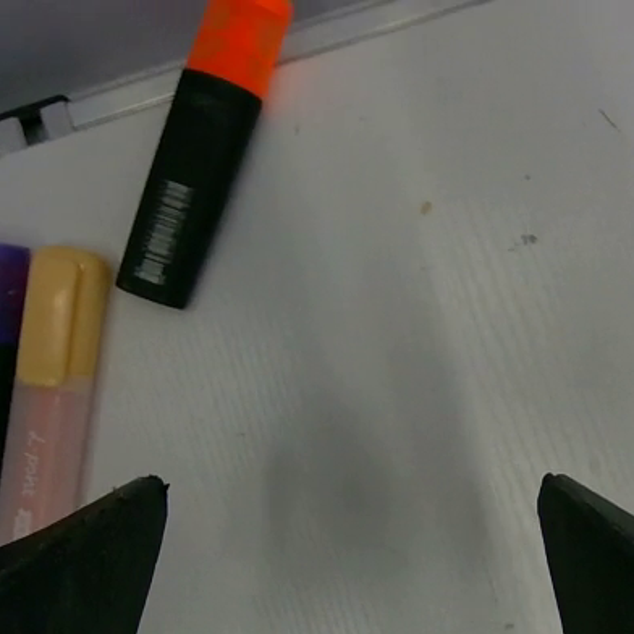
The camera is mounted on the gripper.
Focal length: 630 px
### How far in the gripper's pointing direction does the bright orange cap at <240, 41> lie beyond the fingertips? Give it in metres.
0.134 metres or so.

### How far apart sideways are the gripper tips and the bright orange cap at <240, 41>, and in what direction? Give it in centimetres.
Estimate: 4.0 centimetres left.

